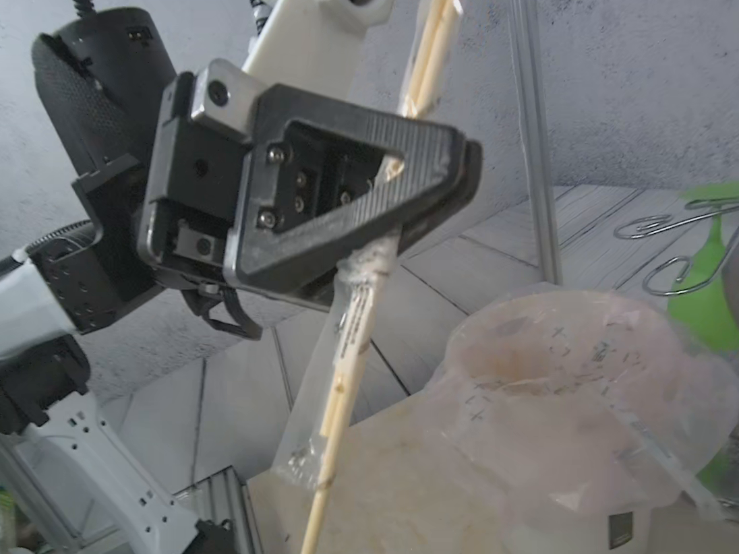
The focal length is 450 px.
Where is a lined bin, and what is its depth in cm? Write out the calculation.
Position in the image: (578, 535)
Opposite edges: (504, 301), (655, 507)
Apparent size = √((655 - 504)² + (507 - 301)²) = 255 px
Actual size ≈ 22.7 cm
Distance from the camera = focal length × actual size / apparent size = 450 × 22.7 / 255 = 40.1 cm
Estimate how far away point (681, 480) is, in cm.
29.4
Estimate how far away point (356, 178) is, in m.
0.157
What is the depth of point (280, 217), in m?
0.149
